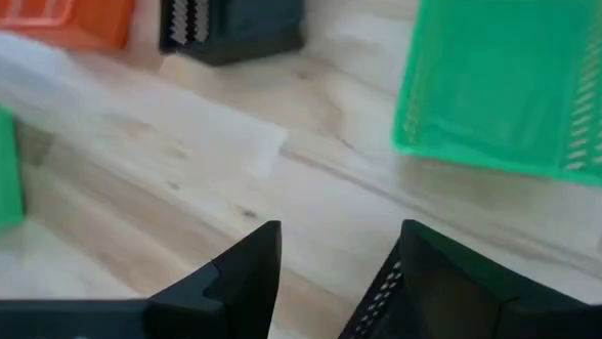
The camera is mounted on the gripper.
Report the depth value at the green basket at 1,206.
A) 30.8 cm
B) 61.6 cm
A
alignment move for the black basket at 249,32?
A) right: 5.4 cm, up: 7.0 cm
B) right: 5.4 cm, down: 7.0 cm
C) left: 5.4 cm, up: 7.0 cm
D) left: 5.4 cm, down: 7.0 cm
C
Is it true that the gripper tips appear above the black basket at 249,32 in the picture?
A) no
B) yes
A
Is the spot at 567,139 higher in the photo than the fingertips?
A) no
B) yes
B
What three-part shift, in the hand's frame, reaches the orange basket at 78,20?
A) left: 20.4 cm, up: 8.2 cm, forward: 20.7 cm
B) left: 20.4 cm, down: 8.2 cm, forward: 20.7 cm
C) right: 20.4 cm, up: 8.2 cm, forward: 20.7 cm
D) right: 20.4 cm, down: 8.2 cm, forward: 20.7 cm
A
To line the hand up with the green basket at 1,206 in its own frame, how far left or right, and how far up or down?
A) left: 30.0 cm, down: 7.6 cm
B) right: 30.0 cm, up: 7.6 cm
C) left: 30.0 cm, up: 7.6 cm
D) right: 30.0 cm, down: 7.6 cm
A
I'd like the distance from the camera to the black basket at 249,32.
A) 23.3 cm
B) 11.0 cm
A
